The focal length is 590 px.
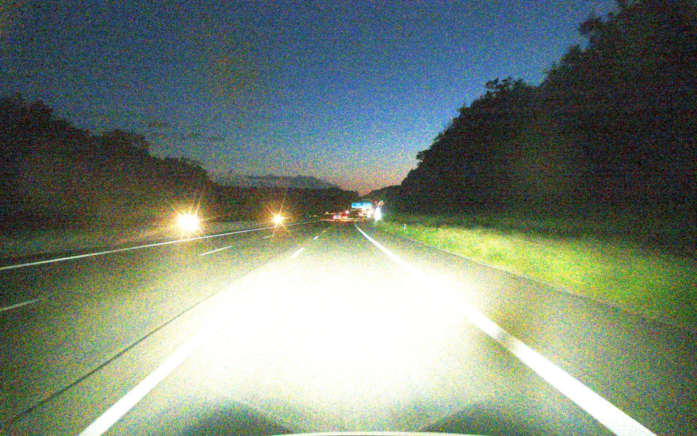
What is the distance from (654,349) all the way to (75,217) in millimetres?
75822

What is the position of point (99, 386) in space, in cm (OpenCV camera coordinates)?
(-229, 148, 527)

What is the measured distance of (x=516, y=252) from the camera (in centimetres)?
1836

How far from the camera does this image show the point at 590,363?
248 inches

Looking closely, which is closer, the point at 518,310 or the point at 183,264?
the point at 518,310

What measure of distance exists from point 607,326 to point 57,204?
69.5 m

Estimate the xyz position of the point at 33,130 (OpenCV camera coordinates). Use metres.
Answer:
(-34.06, -8.50, 62.16)

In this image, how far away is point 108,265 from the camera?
17.5m

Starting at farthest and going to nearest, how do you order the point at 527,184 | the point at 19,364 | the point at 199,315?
the point at 527,184
the point at 199,315
the point at 19,364

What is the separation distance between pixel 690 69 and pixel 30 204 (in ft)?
197

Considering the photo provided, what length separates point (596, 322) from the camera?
29.2ft

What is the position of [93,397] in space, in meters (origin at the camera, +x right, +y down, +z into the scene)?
(-2.23, 1.49, 5.01)

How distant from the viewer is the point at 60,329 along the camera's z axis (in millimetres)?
7844

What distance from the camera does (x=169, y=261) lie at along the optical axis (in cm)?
1919

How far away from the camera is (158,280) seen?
44.8 feet

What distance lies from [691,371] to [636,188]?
16.1 meters

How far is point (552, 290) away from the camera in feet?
42.2

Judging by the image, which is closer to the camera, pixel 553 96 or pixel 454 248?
pixel 454 248

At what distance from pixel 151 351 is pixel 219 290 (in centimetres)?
553

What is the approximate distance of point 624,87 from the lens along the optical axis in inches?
1655

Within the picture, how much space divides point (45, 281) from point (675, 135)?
86.2 feet

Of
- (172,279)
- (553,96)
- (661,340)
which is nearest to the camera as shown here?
(661,340)

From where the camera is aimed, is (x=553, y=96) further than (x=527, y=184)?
Yes
